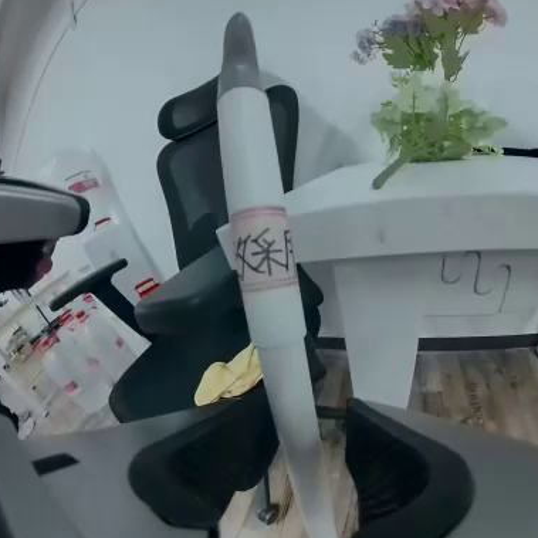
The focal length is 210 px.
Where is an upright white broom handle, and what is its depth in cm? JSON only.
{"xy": [269, 295], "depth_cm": 7.5}
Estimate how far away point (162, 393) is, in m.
0.410
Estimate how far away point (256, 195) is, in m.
0.070
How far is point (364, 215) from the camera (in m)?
0.075
